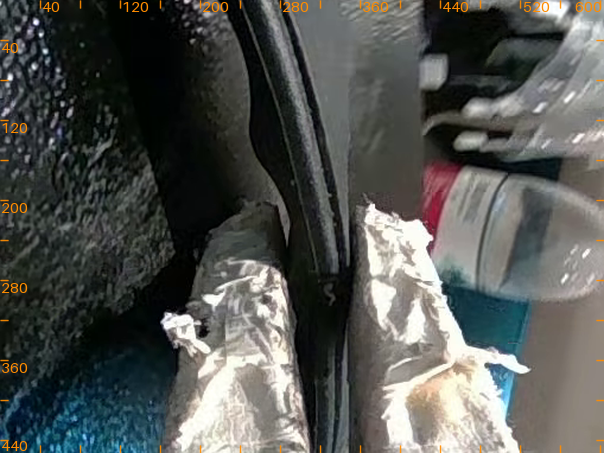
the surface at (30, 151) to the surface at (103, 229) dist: 3 centimeters
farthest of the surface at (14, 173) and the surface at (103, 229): The surface at (103, 229)
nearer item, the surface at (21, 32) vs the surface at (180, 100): The surface at (21, 32)
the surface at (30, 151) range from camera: 16 centimeters
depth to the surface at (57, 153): 17 centimeters
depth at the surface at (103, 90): 18 centimeters
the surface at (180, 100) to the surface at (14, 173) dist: 6 centimeters
